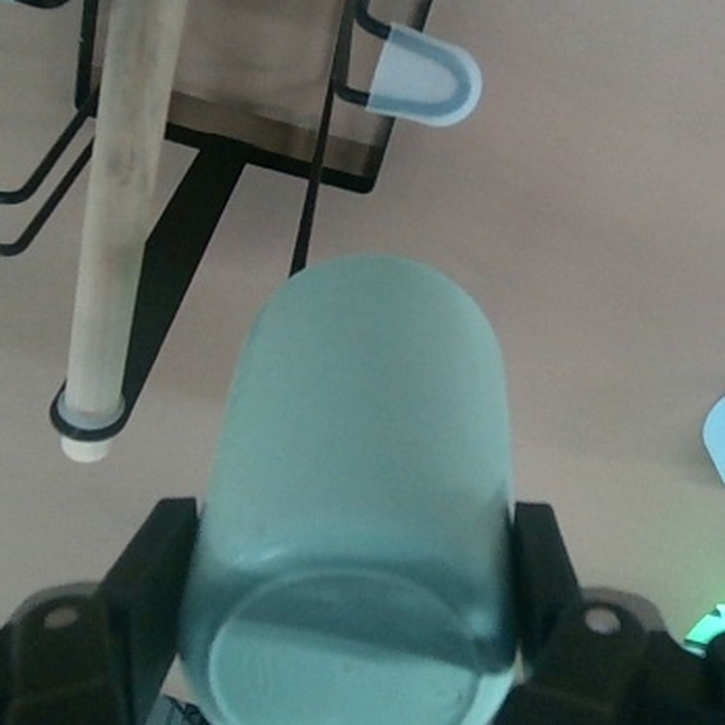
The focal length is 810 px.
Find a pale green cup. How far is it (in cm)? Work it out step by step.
Location: (348, 473)
Endpoints: (207, 500), (511, 500)
Span in pixels = 511 - 207 = 304 px
True span: about 5.3 cm
Distance = focal length * true span / span in pixels = 810 * 5.3 / 304 = 14.1 cm
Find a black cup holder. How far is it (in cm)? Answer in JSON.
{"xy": [192, 215], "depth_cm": 29.8}
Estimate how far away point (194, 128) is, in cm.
35.4
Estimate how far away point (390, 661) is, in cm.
12.4
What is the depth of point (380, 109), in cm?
18.6
